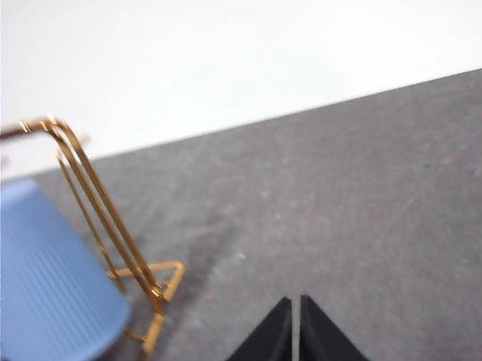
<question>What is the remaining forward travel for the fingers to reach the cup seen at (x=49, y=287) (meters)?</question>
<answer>0.11 meters</answer>
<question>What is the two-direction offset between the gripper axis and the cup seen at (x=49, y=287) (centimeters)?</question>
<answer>Left by 15 centimeters; down by 6 centimeters</answer>
